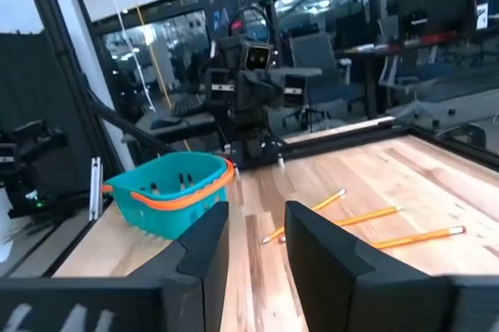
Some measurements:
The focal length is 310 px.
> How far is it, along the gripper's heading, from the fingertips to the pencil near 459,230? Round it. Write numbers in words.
nine inches
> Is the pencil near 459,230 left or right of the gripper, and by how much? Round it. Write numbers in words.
eleven inches right
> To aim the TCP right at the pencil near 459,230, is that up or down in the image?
down
